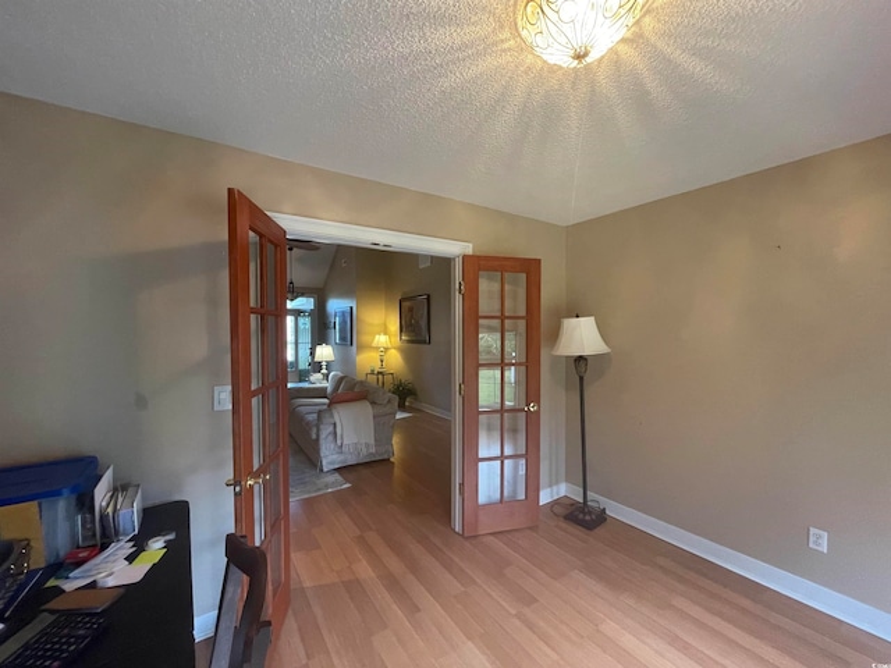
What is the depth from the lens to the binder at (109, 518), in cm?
129.8
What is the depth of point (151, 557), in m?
1.20
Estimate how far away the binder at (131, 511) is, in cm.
133.8
